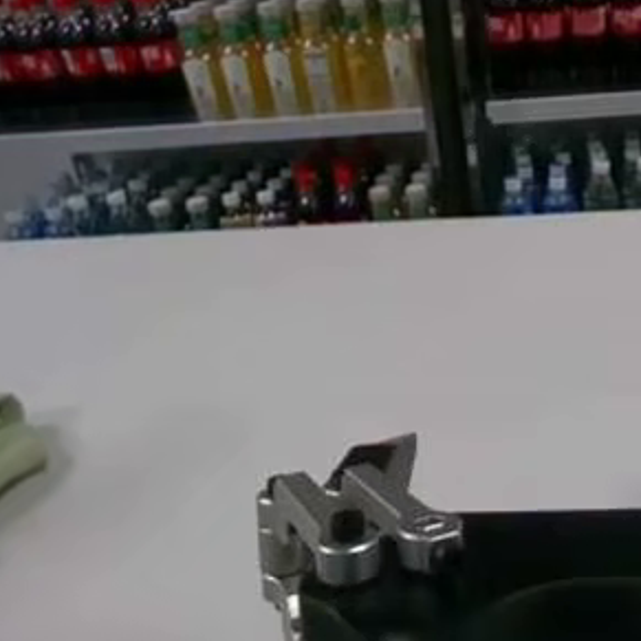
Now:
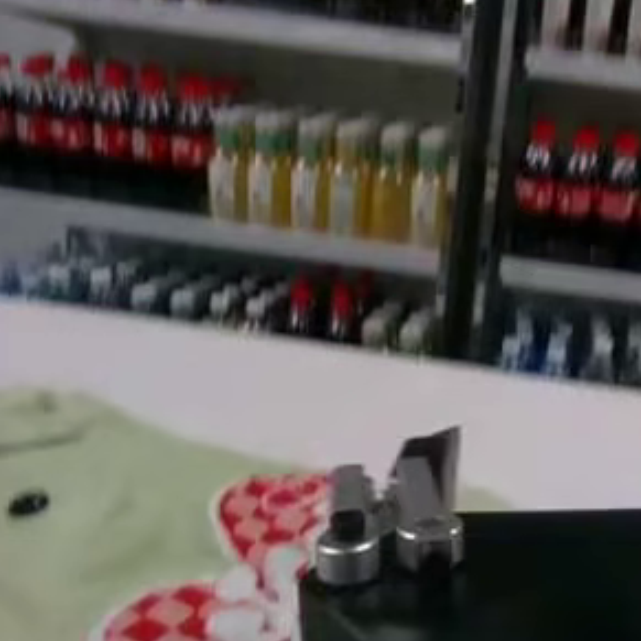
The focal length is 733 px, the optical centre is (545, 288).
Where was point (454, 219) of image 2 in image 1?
[430, 70]
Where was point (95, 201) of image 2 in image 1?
[87, 125]
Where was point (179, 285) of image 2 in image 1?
[190, 191]
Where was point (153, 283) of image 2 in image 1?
[165, 194]
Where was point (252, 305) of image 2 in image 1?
[261, 195]
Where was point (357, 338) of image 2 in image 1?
[366, 205]
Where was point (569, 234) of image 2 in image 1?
[547, 61]
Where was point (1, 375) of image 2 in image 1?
[45, 300]
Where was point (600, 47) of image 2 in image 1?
out of view
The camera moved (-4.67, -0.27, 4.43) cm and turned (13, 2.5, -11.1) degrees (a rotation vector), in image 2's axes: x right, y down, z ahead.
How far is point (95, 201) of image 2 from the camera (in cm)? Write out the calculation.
Same point in image 1: (87, 125)
Lens distortion: small
Corrected for the turn = (87, 125) rotated by (-13, -2.5, 11.1) degrees = (84, 204)
Disparity in x = 84 - 95 = -11 px
Pixels from centre = 84 - 545 = -461 px
Depth = (focal length * move right - pixels from centre * move ahead) / disparity = (733 * (-4.67) - (-461) * 4.43) / (-11) = (-3423.11 - (-2042.23)) / (-11) = -1380.88 / (-11) = 125.5 cm
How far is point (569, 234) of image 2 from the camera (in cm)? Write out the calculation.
Same point in image 1: (547, 61)
Lens distortion: small
Corrected for the turn = (547, 61) rotated by (-13, -2.5, 11.1) degrees = (542, 235)
Disparity in x = 542 - 569 = -27 px
Pixels from centre = 542 - 545 = -3 px
Depth = (focal length * move right - pixels from centre * move ahead) / disparity = (733 * (-4.67) - (-3) * 4.43) / (-27) = (-3423.11 - (-13.29)) / (-27) = -3409.82 / (-27) = 126.3 cm
